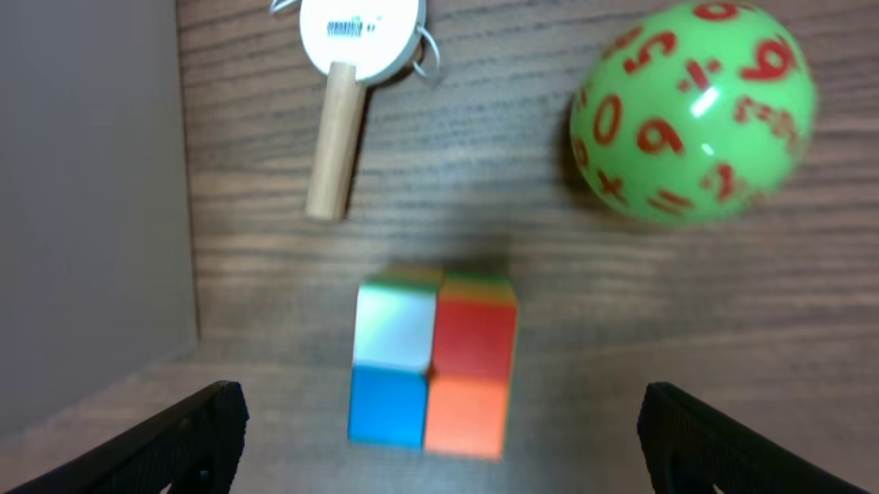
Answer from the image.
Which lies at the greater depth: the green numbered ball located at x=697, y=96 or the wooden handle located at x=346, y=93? The wooden handle, by depth.
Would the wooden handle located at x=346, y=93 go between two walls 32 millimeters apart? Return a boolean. True
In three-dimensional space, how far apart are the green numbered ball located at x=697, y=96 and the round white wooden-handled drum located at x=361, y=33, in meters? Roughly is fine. About 0.11 meters.
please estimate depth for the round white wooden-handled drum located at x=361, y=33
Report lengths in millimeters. Maybe 162 millimeters.
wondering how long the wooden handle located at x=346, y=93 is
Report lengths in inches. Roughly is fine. Maybe 2 inches.
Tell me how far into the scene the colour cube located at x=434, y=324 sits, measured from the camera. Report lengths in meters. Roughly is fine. Estimated at 0.13 meters.
